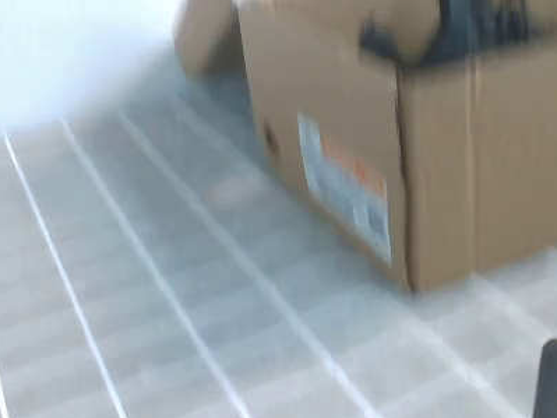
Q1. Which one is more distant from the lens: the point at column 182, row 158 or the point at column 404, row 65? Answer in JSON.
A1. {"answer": "point at column 182, row 158"}

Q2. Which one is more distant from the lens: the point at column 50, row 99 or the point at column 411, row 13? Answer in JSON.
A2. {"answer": "point at column 50, row 99"}

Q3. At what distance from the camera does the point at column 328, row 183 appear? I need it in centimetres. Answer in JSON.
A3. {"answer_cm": 48.6}

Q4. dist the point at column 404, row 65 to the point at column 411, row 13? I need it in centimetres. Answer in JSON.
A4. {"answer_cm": 7.6}

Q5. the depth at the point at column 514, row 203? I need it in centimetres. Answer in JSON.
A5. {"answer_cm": 43.0}

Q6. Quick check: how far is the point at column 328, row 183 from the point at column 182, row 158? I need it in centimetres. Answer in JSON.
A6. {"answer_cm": 17.5}

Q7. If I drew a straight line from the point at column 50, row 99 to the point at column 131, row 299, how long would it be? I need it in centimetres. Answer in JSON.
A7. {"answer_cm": 30.9}

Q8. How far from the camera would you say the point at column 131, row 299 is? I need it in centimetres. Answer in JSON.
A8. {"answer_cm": 46.9}

